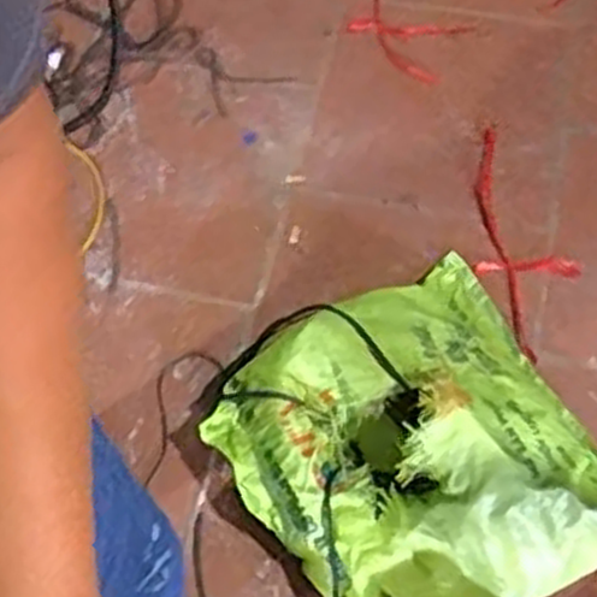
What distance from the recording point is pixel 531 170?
1.427m

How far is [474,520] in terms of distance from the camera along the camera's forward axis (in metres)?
1.120

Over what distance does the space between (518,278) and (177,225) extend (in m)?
0.506

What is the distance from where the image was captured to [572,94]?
5.068 ft

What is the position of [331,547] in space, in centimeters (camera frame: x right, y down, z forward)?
(4.0, 29.4, 113.2)

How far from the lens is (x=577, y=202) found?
4.578 feet

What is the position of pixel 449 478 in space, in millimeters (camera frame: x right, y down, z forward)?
(179, 211, 1120)

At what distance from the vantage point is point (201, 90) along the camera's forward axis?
150.3cm

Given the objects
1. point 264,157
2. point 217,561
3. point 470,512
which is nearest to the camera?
point 470,512

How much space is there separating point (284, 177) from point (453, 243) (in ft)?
0.896

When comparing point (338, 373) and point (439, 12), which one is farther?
point (439, 12)

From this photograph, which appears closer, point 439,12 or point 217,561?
point 217,561

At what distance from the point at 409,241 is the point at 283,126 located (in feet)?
0.887

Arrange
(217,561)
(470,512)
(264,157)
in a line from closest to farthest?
1. (470,512)
2. (217,561)
3. (264,157)

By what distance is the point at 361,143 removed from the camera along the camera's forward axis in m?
1.589

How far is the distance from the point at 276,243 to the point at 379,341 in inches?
9.99

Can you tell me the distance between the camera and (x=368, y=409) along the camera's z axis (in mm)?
1239

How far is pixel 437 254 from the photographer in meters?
1.409

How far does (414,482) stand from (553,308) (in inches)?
13.96

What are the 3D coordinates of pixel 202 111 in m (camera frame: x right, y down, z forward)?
(-0.149, -0.293, 1.483)

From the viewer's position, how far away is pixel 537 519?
3.673 feet

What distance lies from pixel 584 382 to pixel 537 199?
0.956ft
